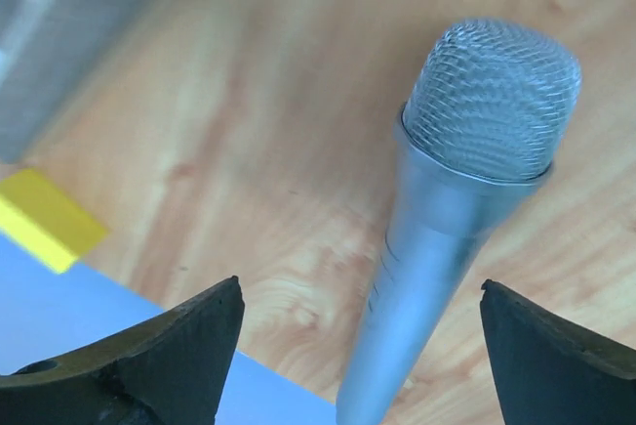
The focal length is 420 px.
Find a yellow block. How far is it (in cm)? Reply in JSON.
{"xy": [22, 205], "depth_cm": 20.9}
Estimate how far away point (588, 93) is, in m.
0.136
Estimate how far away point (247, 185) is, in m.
0.193
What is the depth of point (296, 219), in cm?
19.9
